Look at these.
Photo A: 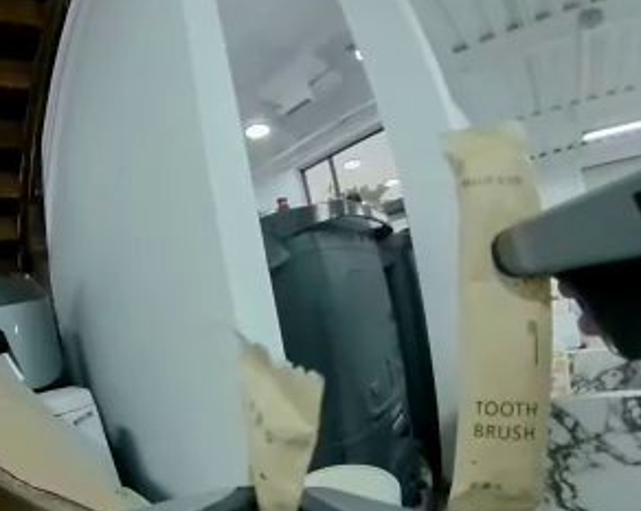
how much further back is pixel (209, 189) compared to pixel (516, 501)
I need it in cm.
About 42.6 centimetres.

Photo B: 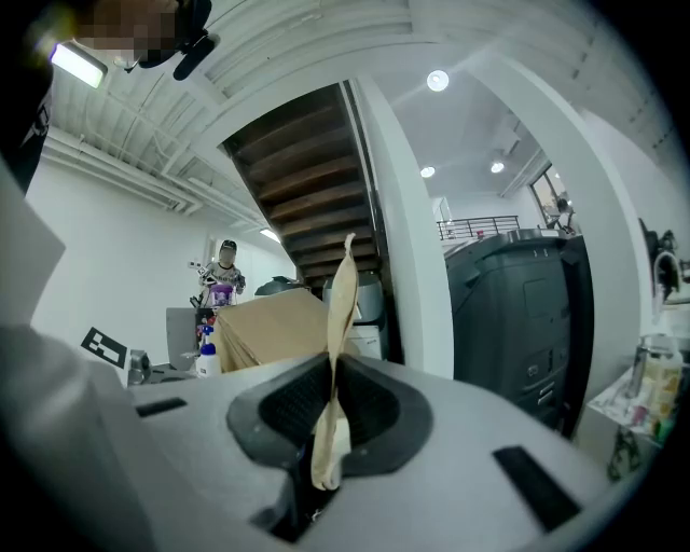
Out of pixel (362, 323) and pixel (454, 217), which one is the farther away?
Pixel (454, 217).

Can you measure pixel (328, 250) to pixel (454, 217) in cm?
About 599.2 centimetres.

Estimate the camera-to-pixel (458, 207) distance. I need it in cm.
About 536.7 centimetres.

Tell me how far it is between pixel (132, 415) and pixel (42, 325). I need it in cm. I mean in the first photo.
About 44.4 centimetres.

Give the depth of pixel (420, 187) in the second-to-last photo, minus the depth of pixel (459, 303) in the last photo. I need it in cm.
64.9 centimetres.

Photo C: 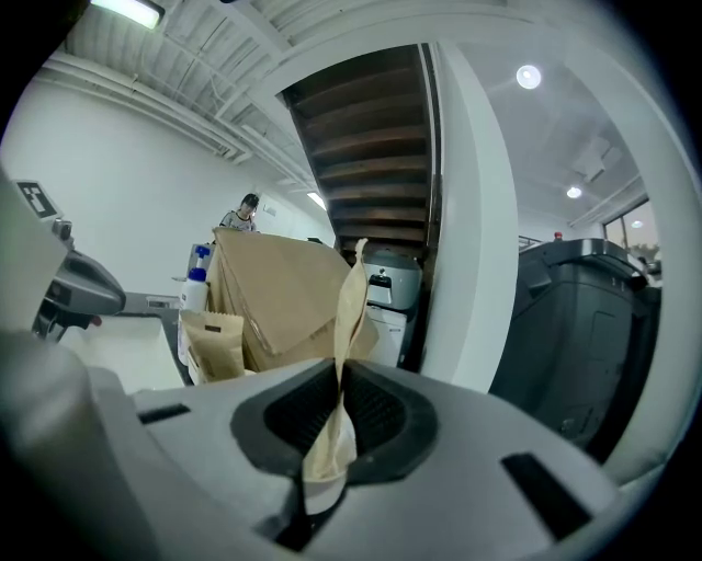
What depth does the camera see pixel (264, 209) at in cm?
About 256.0 centimetres.

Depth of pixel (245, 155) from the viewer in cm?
About 173.4 centimetres.

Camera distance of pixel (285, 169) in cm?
About 210.3 centimetres.

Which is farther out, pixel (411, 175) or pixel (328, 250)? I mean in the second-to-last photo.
Pixel (328, 250).

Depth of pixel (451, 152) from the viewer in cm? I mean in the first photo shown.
About 18.9 centimetres.

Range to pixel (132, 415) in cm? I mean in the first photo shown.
About 86.2 centimetres.

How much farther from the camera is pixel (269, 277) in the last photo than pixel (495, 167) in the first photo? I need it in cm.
12.5 centimetres.

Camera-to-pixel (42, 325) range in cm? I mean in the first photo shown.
About 85.6 centimetres.

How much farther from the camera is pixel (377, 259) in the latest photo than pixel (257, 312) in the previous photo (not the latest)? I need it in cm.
79.8 centimetres.

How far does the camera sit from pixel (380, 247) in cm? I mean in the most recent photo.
About 220.0 centimetres.

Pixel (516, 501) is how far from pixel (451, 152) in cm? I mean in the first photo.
About 18.8 centimetres.

